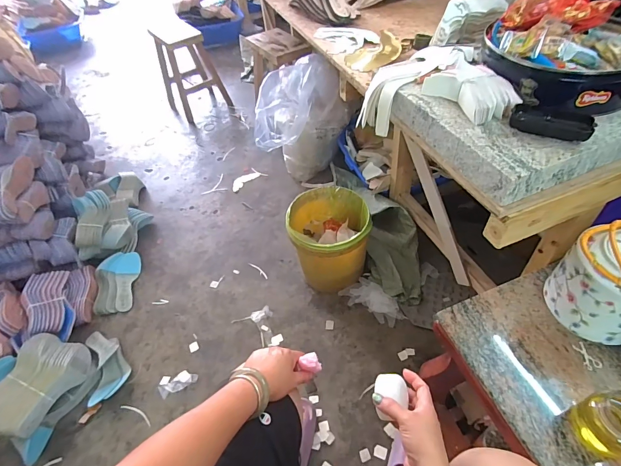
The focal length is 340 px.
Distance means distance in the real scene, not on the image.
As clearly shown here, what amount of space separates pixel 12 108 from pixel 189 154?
746 millimetres

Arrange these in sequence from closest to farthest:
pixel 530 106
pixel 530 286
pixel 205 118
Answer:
pixel 530 106, pixel 530 286, pixel 205 118

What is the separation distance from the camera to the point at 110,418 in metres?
1.043

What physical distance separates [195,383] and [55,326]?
1.698ft

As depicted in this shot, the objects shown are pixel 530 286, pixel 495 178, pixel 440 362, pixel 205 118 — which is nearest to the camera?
pixel 495 178

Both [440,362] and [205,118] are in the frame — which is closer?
[440,362]

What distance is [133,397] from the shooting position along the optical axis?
1.074m

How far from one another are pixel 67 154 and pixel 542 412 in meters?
1.878

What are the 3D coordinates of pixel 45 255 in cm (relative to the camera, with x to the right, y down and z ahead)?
(-96.3, 8.2, 131.1)

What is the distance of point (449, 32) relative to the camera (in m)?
0.731

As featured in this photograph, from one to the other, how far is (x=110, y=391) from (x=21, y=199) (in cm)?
71.9

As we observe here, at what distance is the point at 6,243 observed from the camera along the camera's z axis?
124.8 centimetres

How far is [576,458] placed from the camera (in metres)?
0.468

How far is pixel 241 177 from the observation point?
1.735 metres

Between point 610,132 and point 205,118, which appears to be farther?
point 205,118

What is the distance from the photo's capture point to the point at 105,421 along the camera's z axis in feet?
3.404

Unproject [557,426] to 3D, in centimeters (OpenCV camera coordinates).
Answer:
(37.6, 29.4, 49.6)

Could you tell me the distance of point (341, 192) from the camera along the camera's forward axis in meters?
1.180

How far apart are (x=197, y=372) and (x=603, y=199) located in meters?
1.133

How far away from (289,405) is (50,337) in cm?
97.1

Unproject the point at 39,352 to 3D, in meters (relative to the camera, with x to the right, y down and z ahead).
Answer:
(-0.786, 0.350, 1.047)

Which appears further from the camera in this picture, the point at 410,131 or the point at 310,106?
the point at 310,106

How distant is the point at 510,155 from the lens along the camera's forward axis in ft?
1.587
